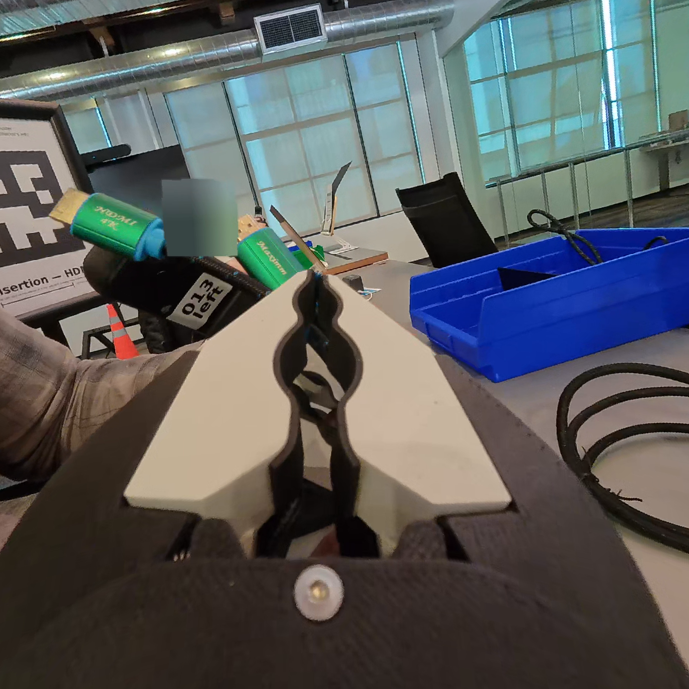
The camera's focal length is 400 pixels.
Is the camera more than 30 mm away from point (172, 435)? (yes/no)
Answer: yes
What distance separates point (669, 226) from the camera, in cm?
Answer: about 401 cm
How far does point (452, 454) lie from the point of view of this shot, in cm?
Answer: about 8 cm
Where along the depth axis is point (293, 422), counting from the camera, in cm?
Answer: about 8 cm
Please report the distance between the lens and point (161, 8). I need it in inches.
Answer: about 130 in
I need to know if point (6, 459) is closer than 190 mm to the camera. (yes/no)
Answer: no
